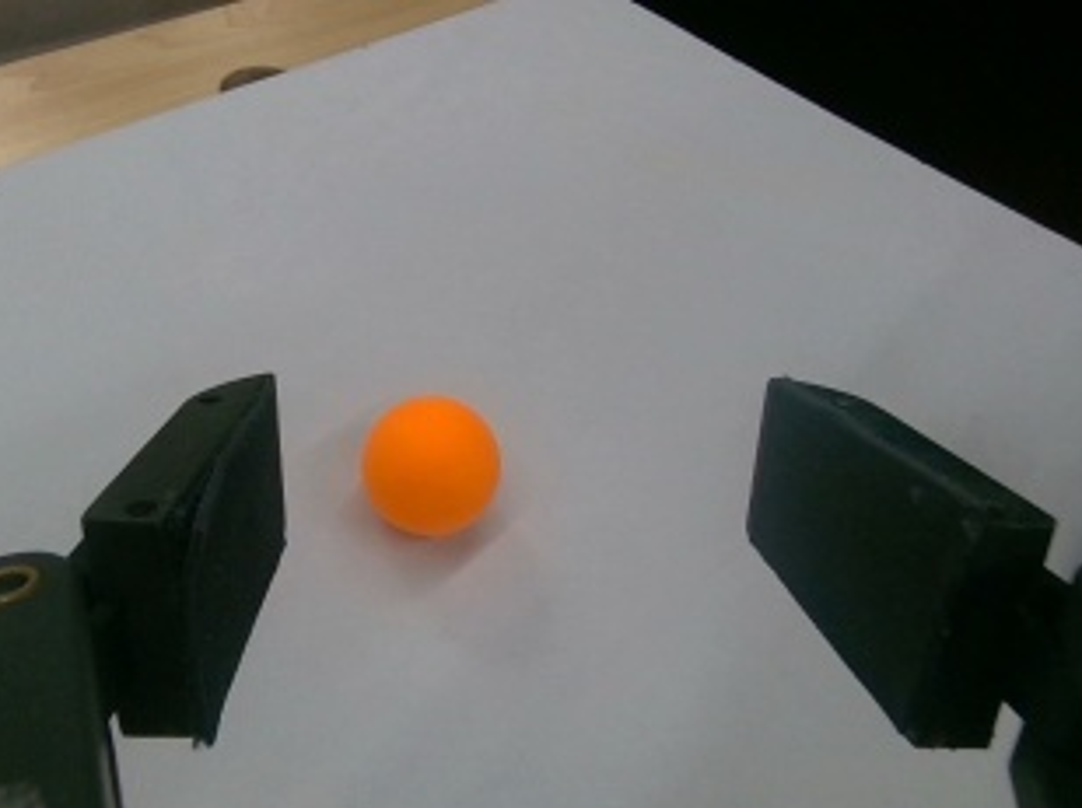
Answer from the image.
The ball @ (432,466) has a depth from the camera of 8.1 in.
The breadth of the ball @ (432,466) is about 1.5 in.
